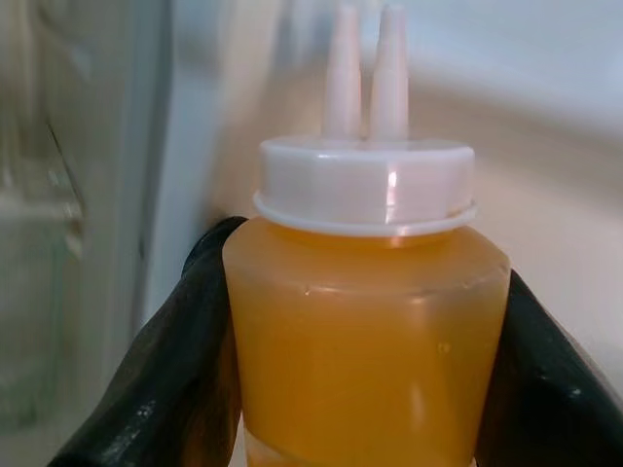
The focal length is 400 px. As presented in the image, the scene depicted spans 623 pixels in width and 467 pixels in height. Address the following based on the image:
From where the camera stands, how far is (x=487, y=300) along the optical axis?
0.058 m

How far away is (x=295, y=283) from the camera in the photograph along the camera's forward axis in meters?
0.055

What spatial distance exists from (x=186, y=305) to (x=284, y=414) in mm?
23

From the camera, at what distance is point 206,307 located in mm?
61

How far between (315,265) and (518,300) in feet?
0.114

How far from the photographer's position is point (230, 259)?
64 millimetres

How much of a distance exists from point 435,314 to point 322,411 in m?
0.023

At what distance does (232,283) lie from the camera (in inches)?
2.45

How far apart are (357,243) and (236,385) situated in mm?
33

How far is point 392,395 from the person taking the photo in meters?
0.057

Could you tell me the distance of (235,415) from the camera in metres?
0.070

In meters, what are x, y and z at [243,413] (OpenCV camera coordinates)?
(-0.012, 0.033, 0.070)

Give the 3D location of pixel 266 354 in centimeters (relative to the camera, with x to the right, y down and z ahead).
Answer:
(-0.7, 1.9, 6.0)

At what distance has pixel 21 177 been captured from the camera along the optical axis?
0.247 metres
